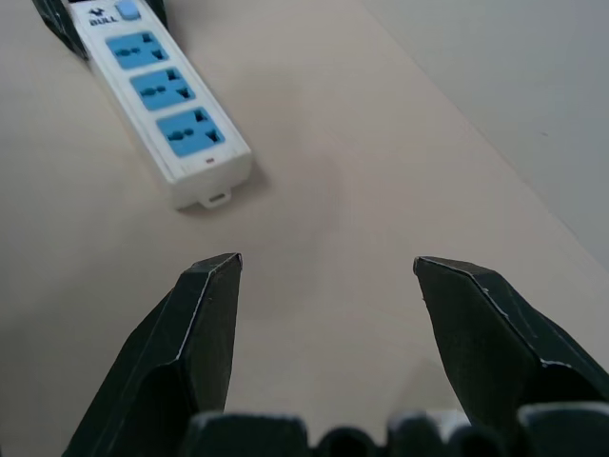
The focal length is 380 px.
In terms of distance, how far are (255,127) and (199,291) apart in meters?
0.25

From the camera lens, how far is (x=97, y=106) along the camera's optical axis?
277mm

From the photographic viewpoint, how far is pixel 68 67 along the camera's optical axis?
28.9 centimetres

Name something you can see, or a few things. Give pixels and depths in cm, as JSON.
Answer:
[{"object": "strip", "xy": [162, 89], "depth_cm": 25.5}]

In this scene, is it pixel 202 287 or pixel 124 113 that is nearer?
pixel 202 287

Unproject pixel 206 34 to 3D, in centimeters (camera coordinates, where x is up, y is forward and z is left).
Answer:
(17.4, 33.4, 8.4)

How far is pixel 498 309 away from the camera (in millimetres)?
67

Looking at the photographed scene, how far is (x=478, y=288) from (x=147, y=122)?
227 mm

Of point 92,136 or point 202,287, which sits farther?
point 92,136

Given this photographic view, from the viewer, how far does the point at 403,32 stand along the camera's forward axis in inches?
15.73

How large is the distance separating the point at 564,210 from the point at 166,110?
0.33m

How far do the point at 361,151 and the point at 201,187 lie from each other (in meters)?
0.14

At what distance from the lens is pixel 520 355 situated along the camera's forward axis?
0.06 m

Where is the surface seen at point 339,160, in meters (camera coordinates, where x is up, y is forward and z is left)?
(0.054, 0.300, -0.031)

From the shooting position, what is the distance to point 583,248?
307 mm

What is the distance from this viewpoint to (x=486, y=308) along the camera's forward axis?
0.07m

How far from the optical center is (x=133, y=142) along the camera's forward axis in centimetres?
26.4

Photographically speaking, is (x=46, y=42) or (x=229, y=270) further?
(x=46, y=42)
